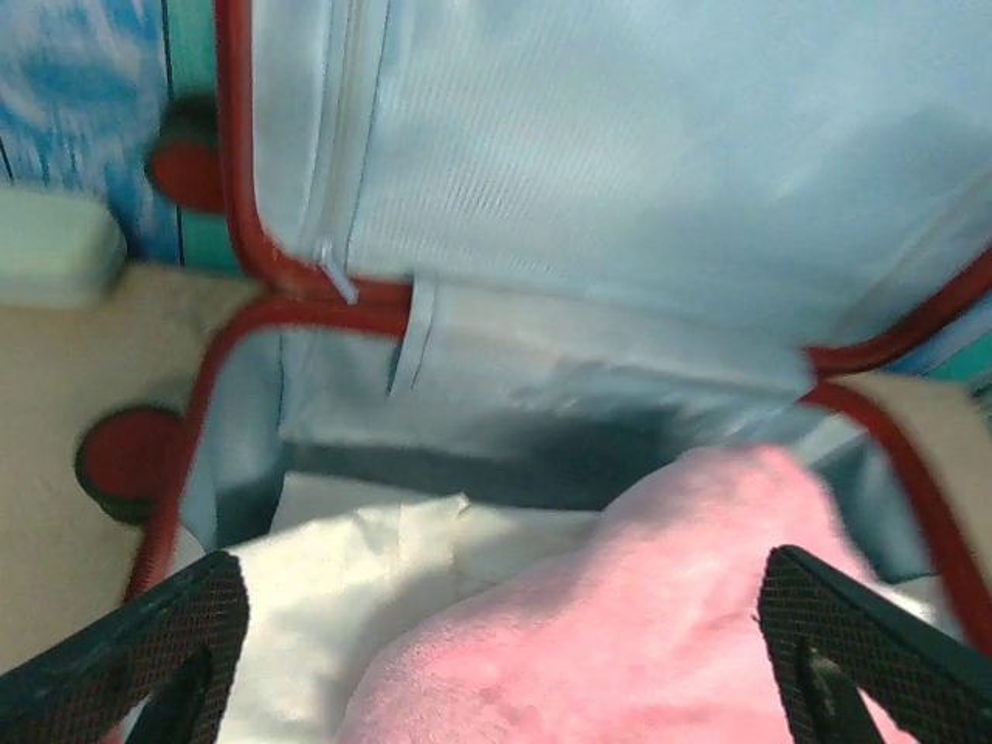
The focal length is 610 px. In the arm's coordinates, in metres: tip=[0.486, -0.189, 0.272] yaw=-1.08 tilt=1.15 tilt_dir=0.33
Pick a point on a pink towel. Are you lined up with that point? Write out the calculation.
Pink towel: at (625, 639)
Where the gripper would land, going straight down: (347, 722)
Error right in the picture ≈ 0.096 m
Error up in the picture ≈ 0.028 m
Picture right, in the arm's axes = (cos(yaw), sin(yaw)) = (cos(-1.08), sin(-1.08)) = (0.471, -0.882)
Picture up, in the arm's axes = (-sin(yaw), cos(yaw)) = (0.882, 0.471)
Move = error right × picture right + error up × picture up = 0.096 × (0.471, -0.882) + 0.028 × (0.882, 0.471) = (0.070, -0.071) m
New position = tip + move = (0.486, -0.189) + (0.070, -0.071) = (0.556, -0.260) m
Distance to move = √(0.070² + (-0.071)²) = 0.100 m
Lined up (within 0.02 m)? 0.100 ≥ 0.02, so no
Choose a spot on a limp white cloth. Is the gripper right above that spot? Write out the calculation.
Limp white cloth: at (360, 561)
Where the gripper would land, going straight down: (347, 722)
Error right in the picture ≈ -0.003 m
Error up in the picture ≈ 0.062 m
Picture right, in the arm's axes = (cos(yaw), sin(yaw)) = (cos(-1.08), sin(-1.08)) = (0.471, -0.882)
Picture up, in the arm's axes = (-sin(yaw), cos(yaw)) = (0.882, 0.471)
Move = error right × picture right + error up × picture up = -0.003 × (0.471, -0.882) + 0.062 × (0.882, 0.471) = (0.053, 0.032) m
New position = tip + move = (0.486, -0.189) + (0.053, 0.032) = (0.539, -0.157) m
Distance to move = √(0.053² + 0.032²) = 0.062 m
Lined up (within 0.02 m)? 0.062 ≥ 0.02, so no
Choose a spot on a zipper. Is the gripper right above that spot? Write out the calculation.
Zipper: at (357, 39)
Where the gripper would land, going straight down: (347, 722)
Error right in the picture ≈ -0.049 m
Error up in the picture ≈ 0.208 m
Picture right, in the arm's axes = (cos(yaw), sin(yaw)) = (cos(-1.08), sin(-1.08)) = (0.471, -0.882)
Picture up, in the arm's axes = (-sin(yaw), cos(yaw)) = (0.882, 0.471)
Move = error right × picture right + error up × picture up = -0.049 × (0.471, -0.882) + 0.208 × (0.882, 0.471) = (0.160, 0.141) m
New position = tip + move = (0.486, -0.189) + (0.160, 0.141) = (0.646, -0.048) m
Distance to move = √(0.160² + 0.141²) = 0.213 m
Lined up (within 0.02 m)? 0.213 ≥ 0.02, so no
